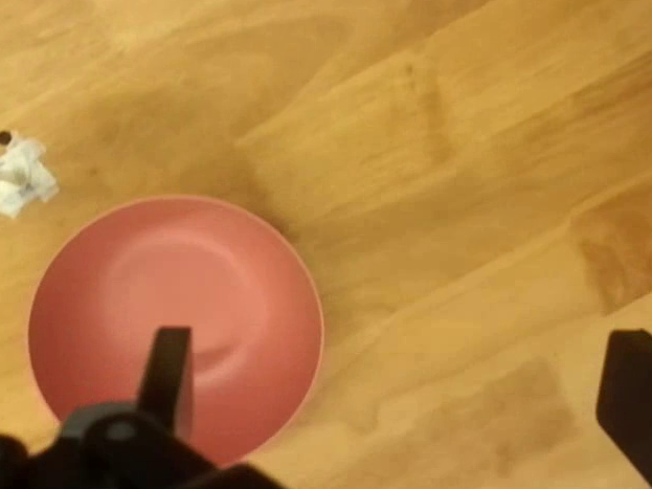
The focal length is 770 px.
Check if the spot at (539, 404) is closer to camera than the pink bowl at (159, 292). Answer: nope
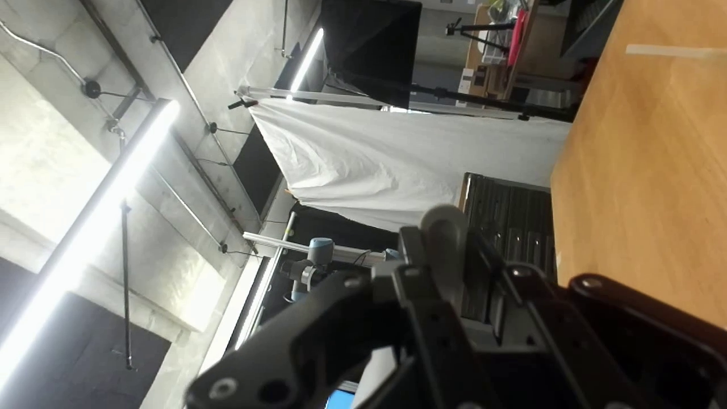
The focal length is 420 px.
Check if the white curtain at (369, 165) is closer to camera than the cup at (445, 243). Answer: nope
